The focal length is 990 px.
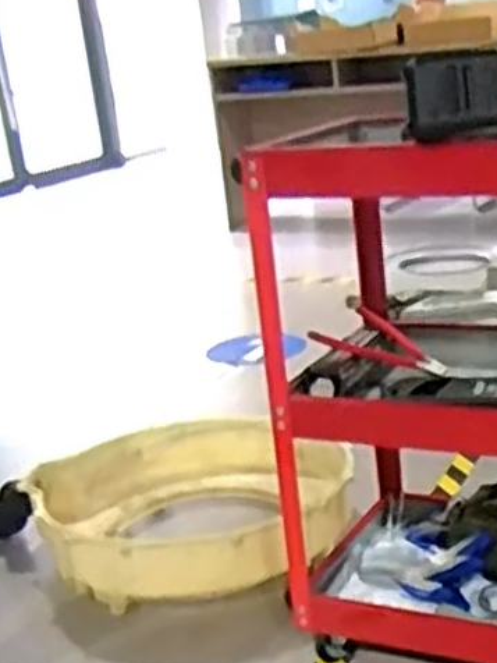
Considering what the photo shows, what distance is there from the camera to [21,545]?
180.2 centimetres

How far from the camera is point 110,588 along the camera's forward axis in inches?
60.49

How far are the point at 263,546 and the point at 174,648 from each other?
0.22 metres

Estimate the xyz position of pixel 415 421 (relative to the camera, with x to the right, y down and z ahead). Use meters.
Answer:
(0.213, 0.115, 1.247)

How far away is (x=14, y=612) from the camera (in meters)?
1.61

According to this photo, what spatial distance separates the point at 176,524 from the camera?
1847 mm

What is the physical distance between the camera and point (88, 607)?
62.35 inches

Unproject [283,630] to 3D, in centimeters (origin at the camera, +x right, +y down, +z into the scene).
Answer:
(5.2, 45.8, 148.2)

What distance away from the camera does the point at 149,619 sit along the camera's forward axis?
1.53 m

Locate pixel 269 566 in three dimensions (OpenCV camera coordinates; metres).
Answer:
(0.031, 0.360, 1.495)

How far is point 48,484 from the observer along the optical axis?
1805 millimetres

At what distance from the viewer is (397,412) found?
1252mm

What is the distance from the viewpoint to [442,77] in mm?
1036
